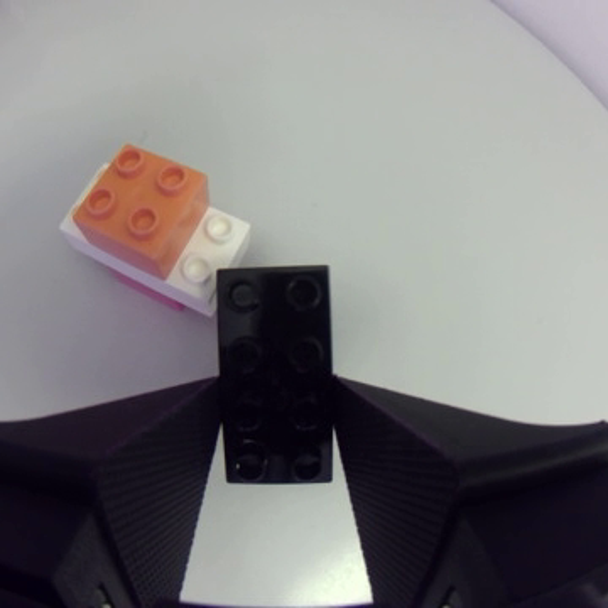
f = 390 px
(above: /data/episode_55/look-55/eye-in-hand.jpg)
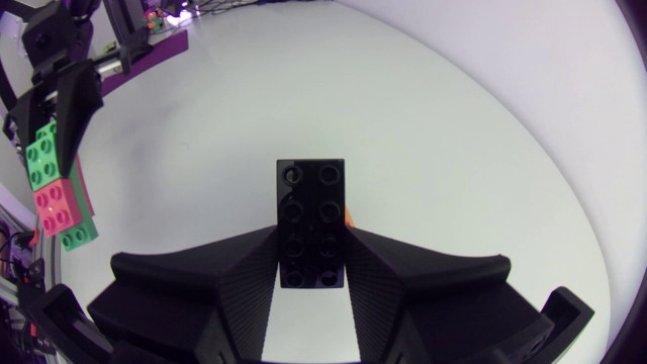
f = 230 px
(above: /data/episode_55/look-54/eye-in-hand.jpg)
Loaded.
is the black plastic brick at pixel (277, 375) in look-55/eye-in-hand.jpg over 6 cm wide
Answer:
no
